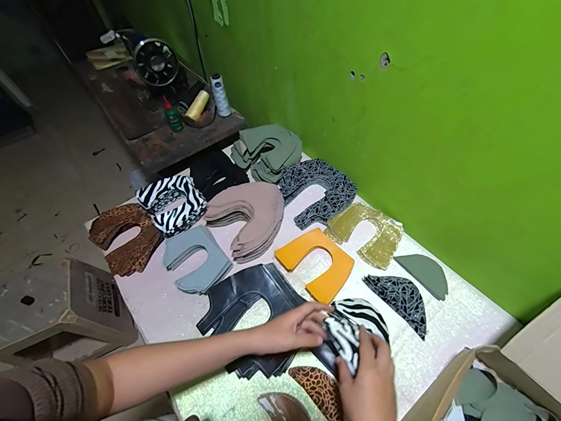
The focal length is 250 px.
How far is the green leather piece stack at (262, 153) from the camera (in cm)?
73.4
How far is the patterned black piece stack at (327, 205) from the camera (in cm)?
68.0
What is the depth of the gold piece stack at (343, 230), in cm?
61.8
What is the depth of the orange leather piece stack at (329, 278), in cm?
56.7
